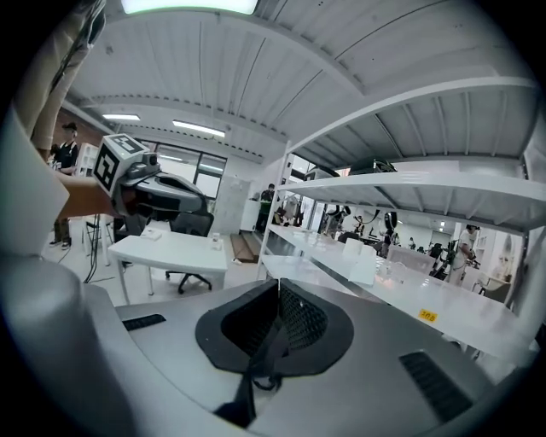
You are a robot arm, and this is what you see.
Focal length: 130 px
Point to a white table, then give the depth in meters.
Answer: (171, 249), 0.76 m
How far does the camera sit from the spot at (213, 143)?
Answer: approx. 3.81 m
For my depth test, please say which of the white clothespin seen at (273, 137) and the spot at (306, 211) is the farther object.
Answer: I don't see the white clothespin anywhere in the frame.
